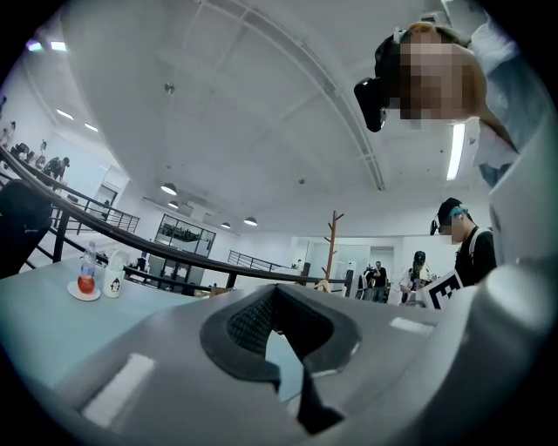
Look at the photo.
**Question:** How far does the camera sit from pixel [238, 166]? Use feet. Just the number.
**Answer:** 12.9

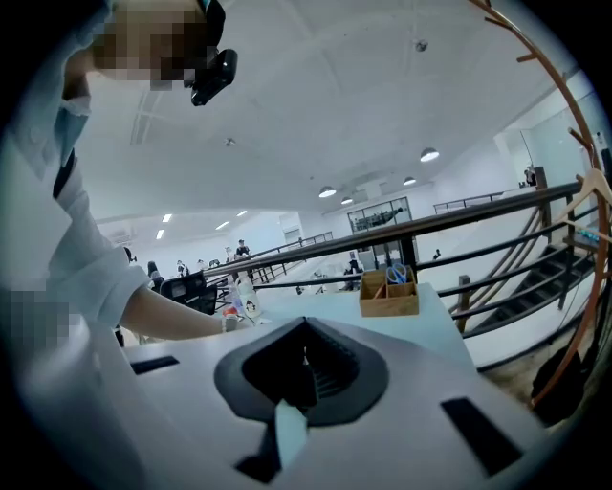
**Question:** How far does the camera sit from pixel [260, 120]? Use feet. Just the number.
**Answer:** 7.4

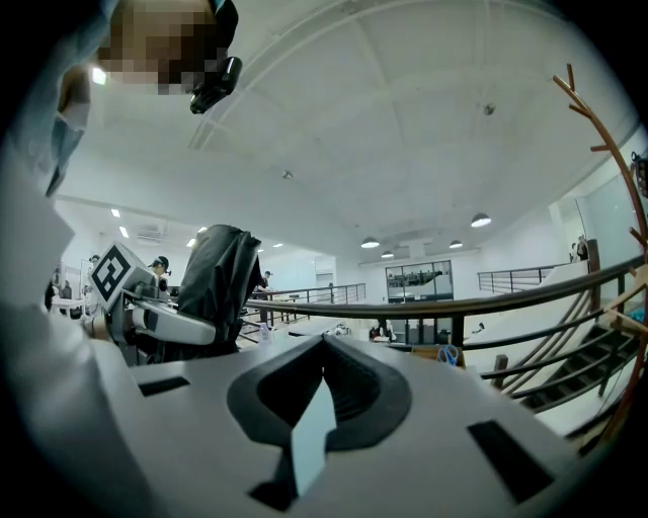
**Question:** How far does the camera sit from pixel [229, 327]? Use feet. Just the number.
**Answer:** 0.5

